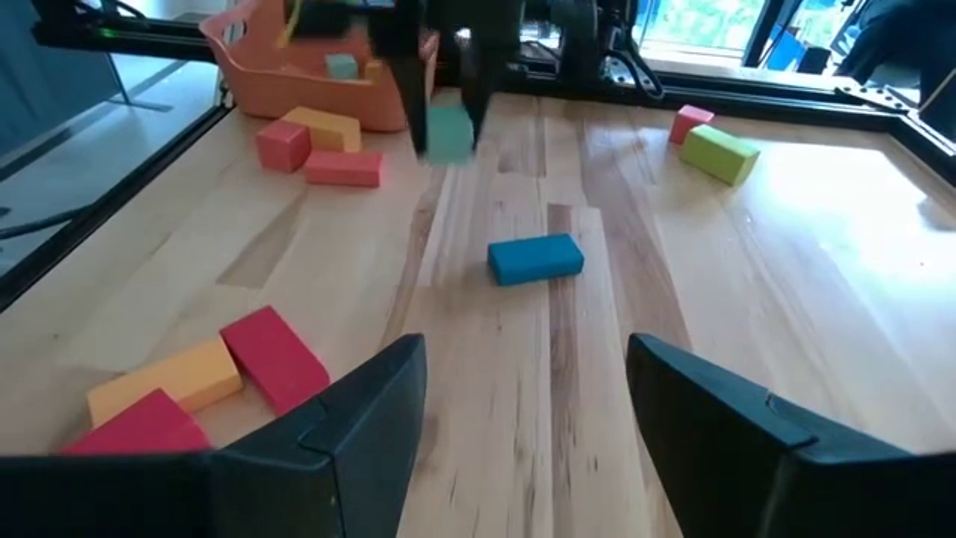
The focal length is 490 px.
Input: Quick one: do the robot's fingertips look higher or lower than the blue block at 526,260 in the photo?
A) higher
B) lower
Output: B
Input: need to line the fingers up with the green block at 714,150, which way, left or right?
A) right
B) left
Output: A
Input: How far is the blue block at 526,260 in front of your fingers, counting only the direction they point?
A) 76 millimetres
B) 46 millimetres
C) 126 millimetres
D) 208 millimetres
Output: D
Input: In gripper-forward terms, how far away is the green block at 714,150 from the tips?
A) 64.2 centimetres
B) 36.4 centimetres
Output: B
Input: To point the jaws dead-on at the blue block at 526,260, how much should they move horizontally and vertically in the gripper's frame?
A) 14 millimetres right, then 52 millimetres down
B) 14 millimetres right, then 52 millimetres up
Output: A
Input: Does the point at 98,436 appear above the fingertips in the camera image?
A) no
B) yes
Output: A
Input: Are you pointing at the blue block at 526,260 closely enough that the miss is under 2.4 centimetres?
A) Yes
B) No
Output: B
